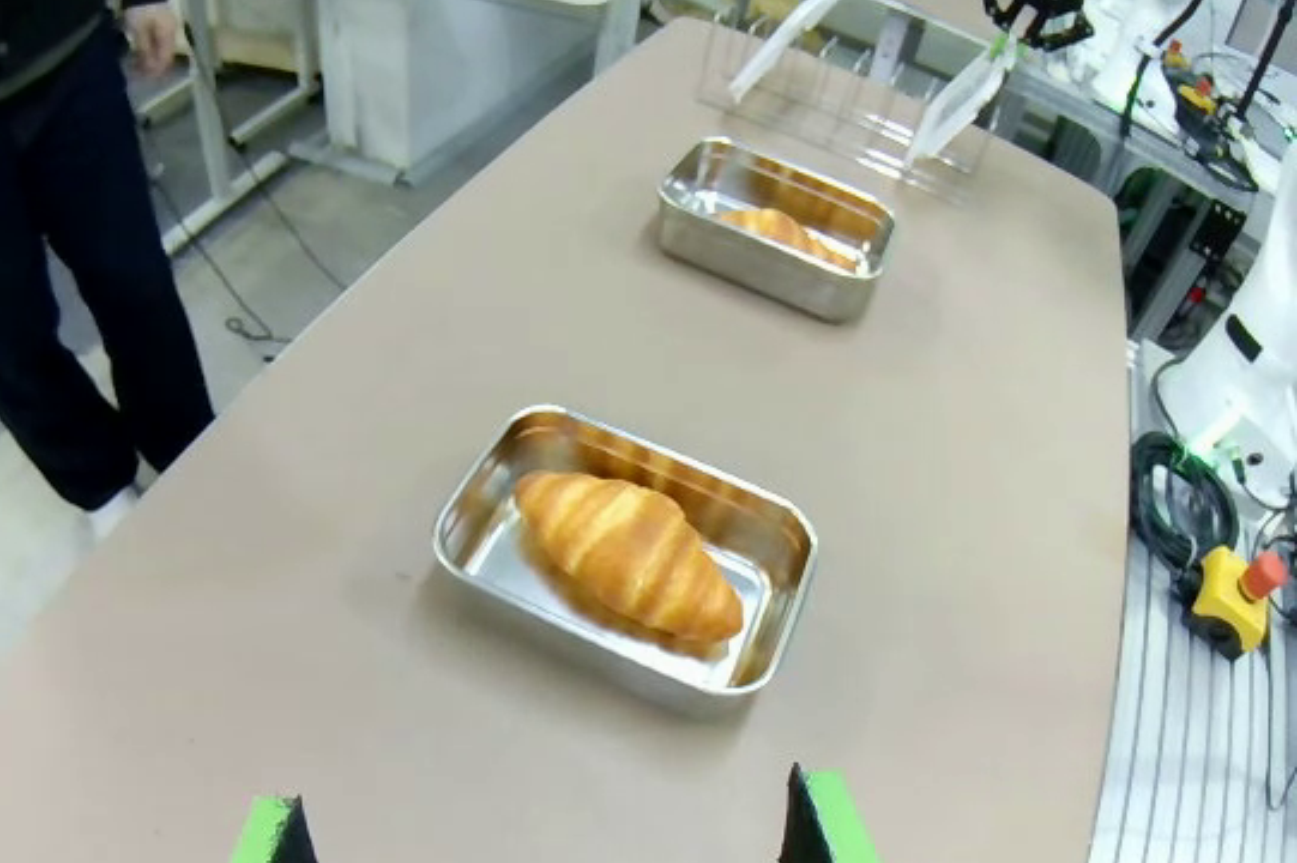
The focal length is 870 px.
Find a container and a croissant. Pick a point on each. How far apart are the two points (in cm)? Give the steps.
Container: at (756, 535), depth ~ 48.0 cm
Croissant: at (612, 535), depth ~ 45.8 cm
Difference in the image plane ~ 8.4 cm
Depth difference = 48.0 - 45.8 = 2.2 cm
Total distance = sqrt(difference in the image plane**2 + depth difference**2) = sqrt(8.4**2 + 2.2**2) = 8.7 cm
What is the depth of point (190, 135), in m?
2.265
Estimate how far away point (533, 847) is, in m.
0.402
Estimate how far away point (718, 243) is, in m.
0.617
